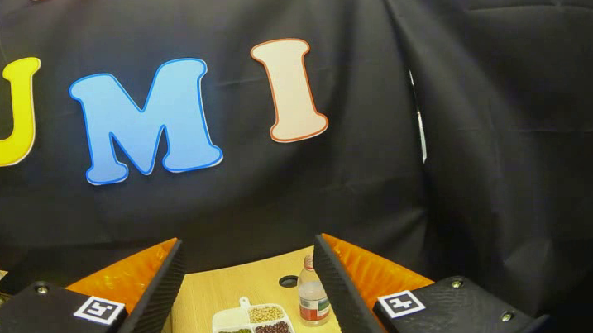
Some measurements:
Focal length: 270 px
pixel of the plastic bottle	[313, 301]
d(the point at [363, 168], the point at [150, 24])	721 mm
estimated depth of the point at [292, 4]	606 mm
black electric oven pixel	not found
